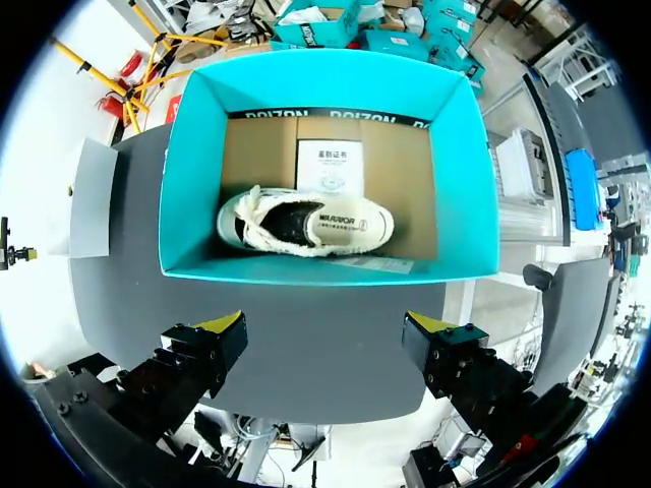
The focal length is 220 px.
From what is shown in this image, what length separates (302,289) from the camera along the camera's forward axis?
13.69 inches

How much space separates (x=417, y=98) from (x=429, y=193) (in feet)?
0.55

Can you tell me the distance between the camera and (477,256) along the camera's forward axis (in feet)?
0.78

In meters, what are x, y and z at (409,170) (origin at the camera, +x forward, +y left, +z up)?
(0.341, -0.144, 0.125)

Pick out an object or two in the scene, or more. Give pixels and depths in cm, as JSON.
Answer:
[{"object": "teal shoebox", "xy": [194, 183], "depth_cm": 25.8}, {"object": "white printed card", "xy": [328, 166], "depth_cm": 34.5}]

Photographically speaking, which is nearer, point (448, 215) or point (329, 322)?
point (448, 215)

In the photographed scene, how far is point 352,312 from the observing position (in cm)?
35.0

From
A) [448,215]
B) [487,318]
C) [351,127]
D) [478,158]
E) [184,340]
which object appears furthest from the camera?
[487,318]

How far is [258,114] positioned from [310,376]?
49.8cm

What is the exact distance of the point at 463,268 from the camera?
0.26 m

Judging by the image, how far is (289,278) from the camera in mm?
191

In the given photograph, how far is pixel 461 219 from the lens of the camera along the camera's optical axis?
27.5cm

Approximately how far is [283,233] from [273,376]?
0.956 feet

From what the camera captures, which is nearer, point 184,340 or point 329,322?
point 184,340

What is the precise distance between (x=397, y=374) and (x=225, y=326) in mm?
395

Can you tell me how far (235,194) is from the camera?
0.34 meters

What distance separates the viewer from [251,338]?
13.74 inches

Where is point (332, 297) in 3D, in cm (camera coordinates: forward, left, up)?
(34.9, -0.9, -9.2)
